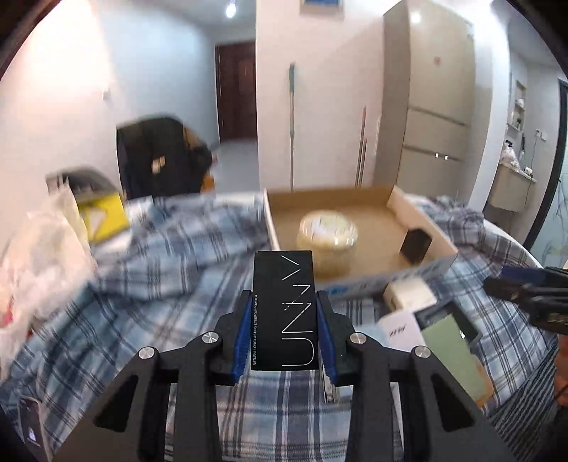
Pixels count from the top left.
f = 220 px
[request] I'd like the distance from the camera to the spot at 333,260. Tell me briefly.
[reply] Somewhere near 23.1 centimeters.
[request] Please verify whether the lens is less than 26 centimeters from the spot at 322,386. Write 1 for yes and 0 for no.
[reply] 1
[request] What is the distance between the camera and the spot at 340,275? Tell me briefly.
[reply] Somewhere near 24.8 centimeters.
